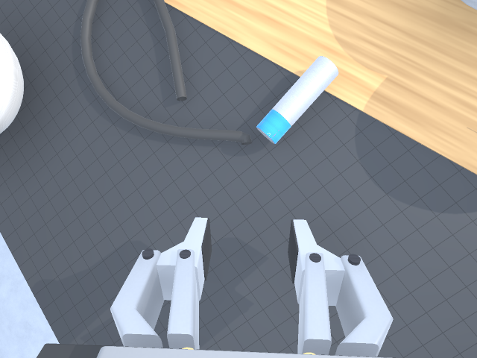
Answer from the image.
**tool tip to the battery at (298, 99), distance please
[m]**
0.074

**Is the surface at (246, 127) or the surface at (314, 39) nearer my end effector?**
surface at (246, 127)

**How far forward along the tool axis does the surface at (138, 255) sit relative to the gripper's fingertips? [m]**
0.017

